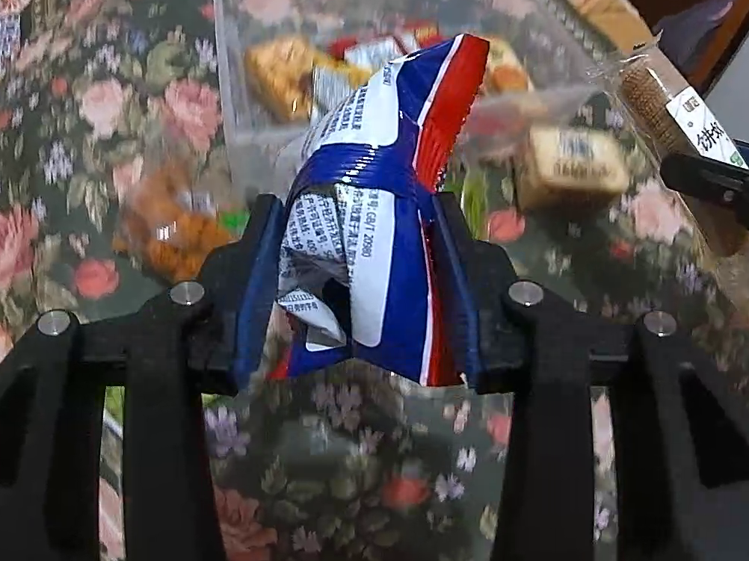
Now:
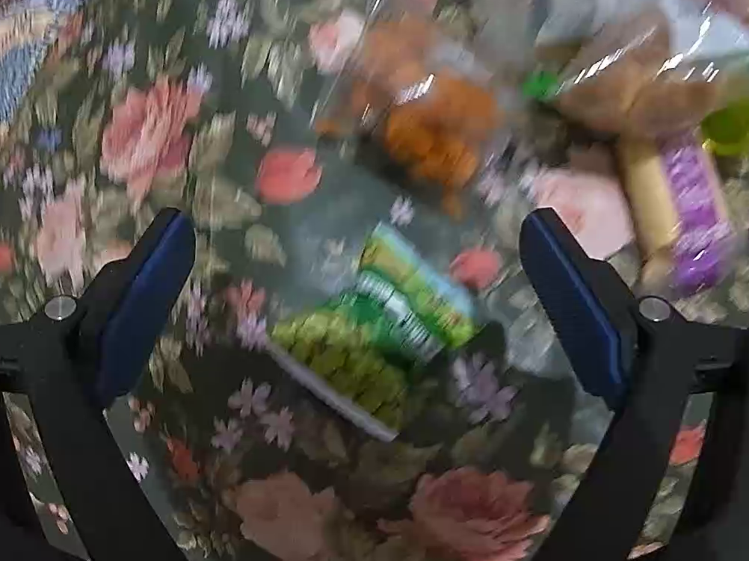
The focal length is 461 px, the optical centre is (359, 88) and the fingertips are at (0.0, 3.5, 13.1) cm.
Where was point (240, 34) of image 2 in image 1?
[66, 174]
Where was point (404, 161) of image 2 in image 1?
[164, 272]
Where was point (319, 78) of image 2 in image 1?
[117, 210]
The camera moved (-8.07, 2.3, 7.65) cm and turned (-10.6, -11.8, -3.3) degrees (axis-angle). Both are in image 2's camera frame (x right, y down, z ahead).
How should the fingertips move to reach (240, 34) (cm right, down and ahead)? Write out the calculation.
In image 1: (66, 174)
Lens distortion: too large to triangulate
Estimated depth: about 22.2 cm
Right of the camera: about -5.9 cm
Down from the camera: about -2.7 cm
Offset = (right, down, depth) - fingertips = (-5.9, -2.7, 22.2) - (0.0, 3.5, 13.1) = (-5.9, -6.2, 9.1) cm
Is that point where the fingertips would close? no
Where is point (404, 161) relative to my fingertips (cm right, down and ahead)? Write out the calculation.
In image 1: (164, 272)
Lens distortion: too large to triangulate
Estimated depth: about 17.7 cm
Right of the camera = (x - centre x) * depth / focal length = (404 - 359) * 17.7 / 461 = 1.7 cm
Down from the camera = (y - centre y) * depth / focal length = (161 - 88) * 17.7 / 461 = 2.8 cm
Offset = (right, down, depth) - fingertips = (1.7, 2.8, 17.7) - (0.0, 3.5, 13.1) = (1.7, -0.7, 4.6) cm
Is that point where the fingertips would close? no
